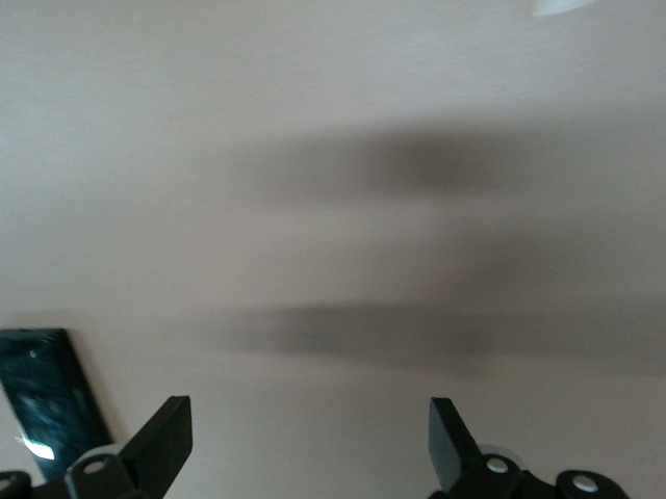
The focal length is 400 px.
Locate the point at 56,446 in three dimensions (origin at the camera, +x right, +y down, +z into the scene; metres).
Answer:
(-0.207, 0.143, 0.296)

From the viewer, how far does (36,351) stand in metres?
0.27

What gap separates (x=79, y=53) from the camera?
19.5cm

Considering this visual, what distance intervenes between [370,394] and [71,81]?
0.737 ft

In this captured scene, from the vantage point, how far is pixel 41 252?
249mm

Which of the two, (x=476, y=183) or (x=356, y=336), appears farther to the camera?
(x=356, y=336)

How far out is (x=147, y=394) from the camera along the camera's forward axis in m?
0.27

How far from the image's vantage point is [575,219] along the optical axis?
0.16 m

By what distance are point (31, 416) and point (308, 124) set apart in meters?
0.30

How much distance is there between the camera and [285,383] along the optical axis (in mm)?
233

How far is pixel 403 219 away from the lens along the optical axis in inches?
7.17

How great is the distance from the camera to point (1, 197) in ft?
0.79

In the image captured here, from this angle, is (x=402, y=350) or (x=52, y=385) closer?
(x=402, y=350)

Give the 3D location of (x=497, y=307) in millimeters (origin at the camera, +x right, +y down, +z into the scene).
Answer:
(74, 24, 185)

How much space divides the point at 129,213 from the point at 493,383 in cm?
21.2

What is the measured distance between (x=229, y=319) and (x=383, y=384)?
0.09 meters

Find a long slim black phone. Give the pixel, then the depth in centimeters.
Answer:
[47,391], 27.9 centimeters

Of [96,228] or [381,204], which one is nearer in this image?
[381,204]
